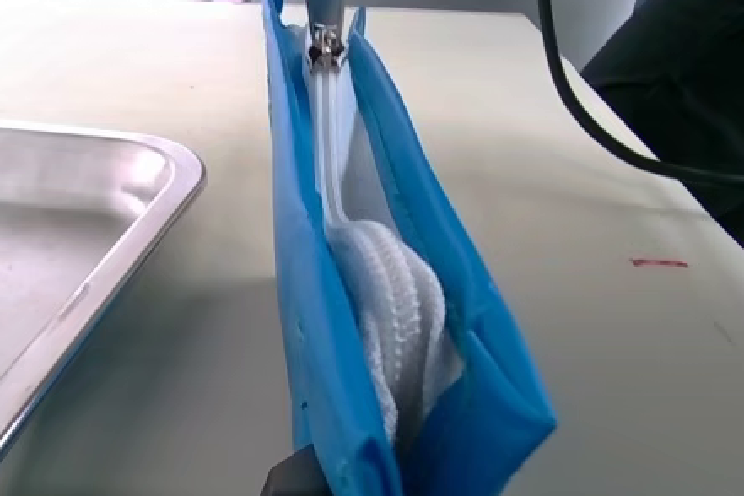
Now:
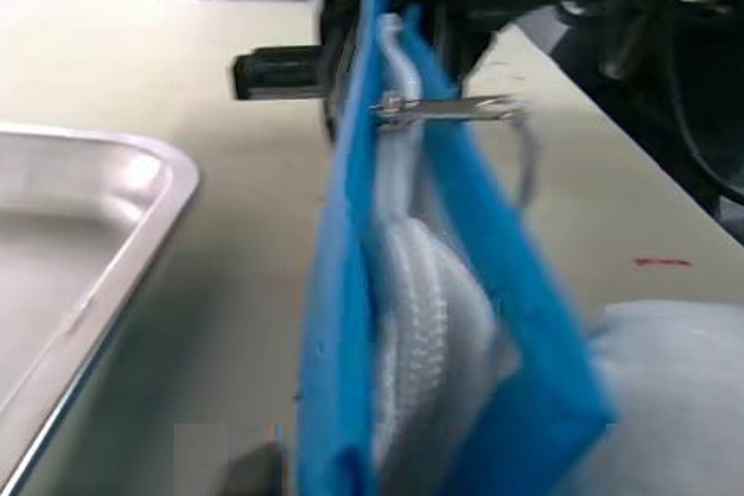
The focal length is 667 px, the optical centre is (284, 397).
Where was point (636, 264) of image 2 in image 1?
[633, 264]
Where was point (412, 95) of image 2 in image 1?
moved
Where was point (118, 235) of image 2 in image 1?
[121, 227]
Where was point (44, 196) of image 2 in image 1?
[57, 191]
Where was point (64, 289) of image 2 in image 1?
[69, 279]
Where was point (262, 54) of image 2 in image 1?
moved
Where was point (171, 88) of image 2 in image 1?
[188, 91]
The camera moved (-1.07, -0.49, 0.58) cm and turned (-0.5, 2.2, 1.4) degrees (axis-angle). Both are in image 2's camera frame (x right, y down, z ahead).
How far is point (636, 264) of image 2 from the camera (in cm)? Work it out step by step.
Same point in image 1: (633, 264)
Lens distortion: small
Corrected for the turn = (633, 264) rotated by (0.5, -2.2, -1.4) degrees = (598, 252)
Disparity in x = 598 − 636 = -38 px
Pixels from centre = 598 − 284 = 314 px
Depth = (focal length × move right − pixels from centre × move ahead) / disparity = (667 × (-1.07) − 314 × 0.58) / (-38) = (-713.69 − 182.12) / (-38) = -895.81 / (-38) = 23.6 cm
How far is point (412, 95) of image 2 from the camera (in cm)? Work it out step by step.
Same point in image 1: it moved, so can't triangulate
Depth by eye ≈ 10.2 cm
